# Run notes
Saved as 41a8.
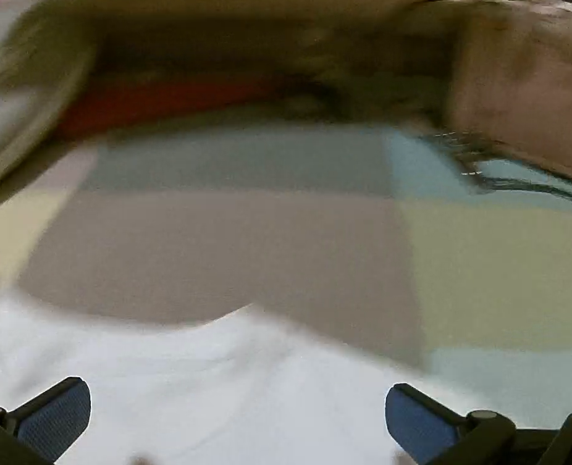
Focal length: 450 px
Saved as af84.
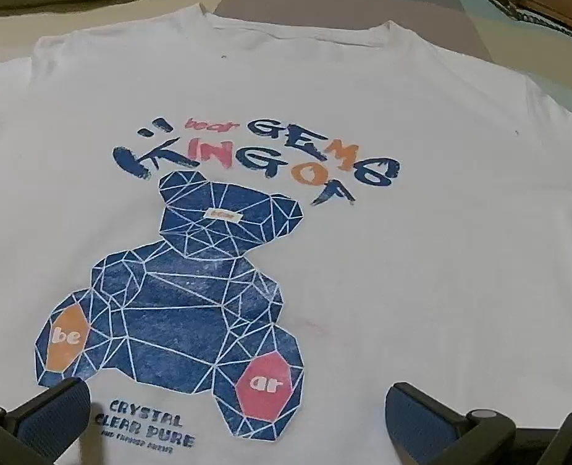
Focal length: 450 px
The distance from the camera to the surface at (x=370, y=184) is 22.3 centimetres.
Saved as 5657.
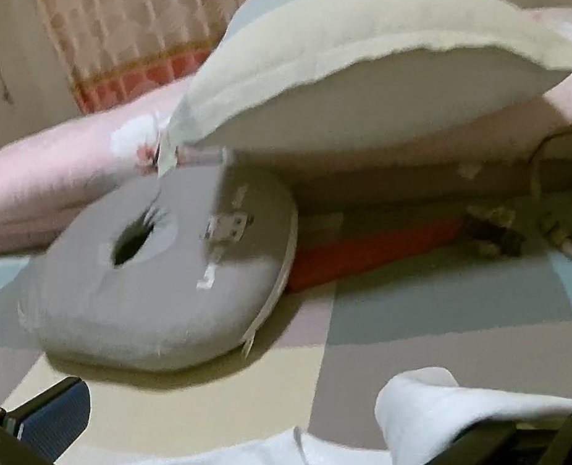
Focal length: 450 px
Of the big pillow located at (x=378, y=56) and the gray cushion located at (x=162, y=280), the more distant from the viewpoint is the gray cushion.
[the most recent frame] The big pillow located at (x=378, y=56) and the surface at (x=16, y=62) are 255.0 centimetres apart.
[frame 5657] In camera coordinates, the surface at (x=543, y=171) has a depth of 50.3 centimetres.
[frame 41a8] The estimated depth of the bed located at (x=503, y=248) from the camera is 28.1 centimetres.
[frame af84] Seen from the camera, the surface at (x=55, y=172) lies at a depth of 22.7 centimetres.
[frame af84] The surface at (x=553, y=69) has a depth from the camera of 35.7 centimetres.
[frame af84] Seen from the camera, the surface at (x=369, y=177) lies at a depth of 22.6 centimetres.
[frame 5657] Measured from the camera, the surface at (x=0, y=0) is 201.8 centimetres away.
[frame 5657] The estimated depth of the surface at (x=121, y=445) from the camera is 34.4 centimetres.
